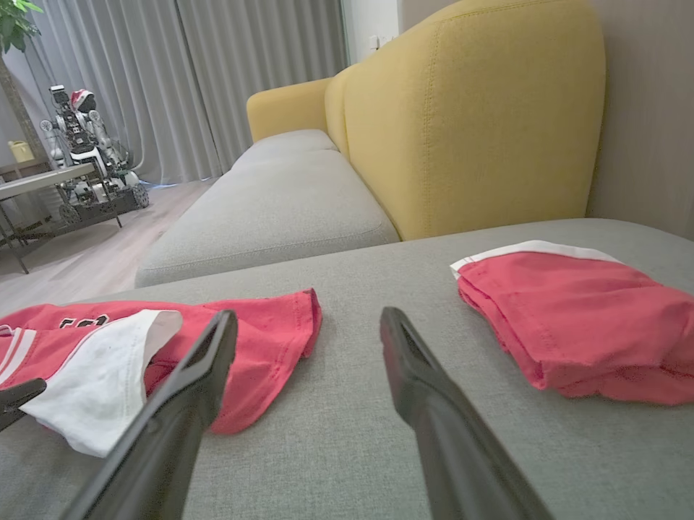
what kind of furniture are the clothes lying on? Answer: a fabric sofa
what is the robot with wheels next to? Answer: it's next to a table, in front of the curtains.
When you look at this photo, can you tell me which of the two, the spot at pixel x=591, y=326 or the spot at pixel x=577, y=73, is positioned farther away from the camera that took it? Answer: spot at pixel x=577, y=73
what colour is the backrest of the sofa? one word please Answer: yellow
